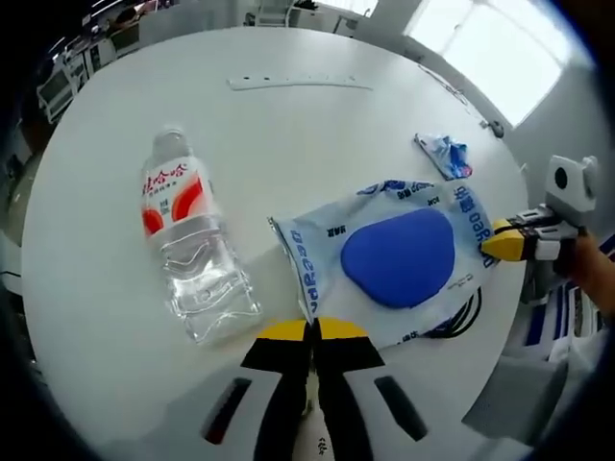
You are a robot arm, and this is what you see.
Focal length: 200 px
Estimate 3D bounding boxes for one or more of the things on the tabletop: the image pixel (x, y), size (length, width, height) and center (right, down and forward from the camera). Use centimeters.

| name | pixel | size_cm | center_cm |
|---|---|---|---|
| clear plastic water bottle | [208, 287] | [16.3, 4.8, 5.5] | [-8.4, -0.9, 12.0] |

